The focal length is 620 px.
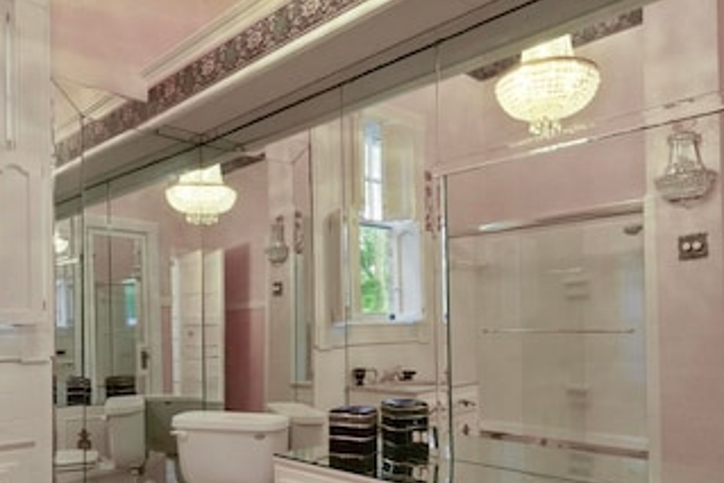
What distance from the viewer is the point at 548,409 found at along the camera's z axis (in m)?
2.22

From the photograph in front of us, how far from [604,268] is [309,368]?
1532mm

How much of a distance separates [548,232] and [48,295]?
2.25m

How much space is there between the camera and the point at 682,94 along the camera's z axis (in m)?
2.08

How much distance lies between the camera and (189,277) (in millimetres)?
3490

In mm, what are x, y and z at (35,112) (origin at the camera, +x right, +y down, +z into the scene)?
(-1569, -605, 2910)

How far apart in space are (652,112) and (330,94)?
157 centimetres

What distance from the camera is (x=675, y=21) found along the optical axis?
7.03ft

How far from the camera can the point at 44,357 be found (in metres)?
2.81

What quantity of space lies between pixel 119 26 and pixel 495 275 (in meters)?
2.45

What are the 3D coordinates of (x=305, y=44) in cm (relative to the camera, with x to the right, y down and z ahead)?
(-26, -81, 273)

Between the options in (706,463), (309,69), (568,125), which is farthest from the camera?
(309,69)

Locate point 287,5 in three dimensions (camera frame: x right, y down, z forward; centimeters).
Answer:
(-35, -102, 286)

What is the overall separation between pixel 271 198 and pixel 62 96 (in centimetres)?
116

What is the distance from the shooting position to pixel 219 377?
3383 millimetres

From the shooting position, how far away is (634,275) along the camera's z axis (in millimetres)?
2091

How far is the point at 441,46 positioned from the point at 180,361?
6.97ft

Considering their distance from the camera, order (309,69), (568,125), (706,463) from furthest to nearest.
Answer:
(309,69), (568,125), (706,463)

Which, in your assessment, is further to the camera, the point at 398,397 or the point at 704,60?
the point at 398,397

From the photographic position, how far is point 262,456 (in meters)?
2.84

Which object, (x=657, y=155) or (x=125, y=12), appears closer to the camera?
(x=657, y=155)

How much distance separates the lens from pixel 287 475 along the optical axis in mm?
2271

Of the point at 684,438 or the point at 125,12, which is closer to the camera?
the point at 684,438
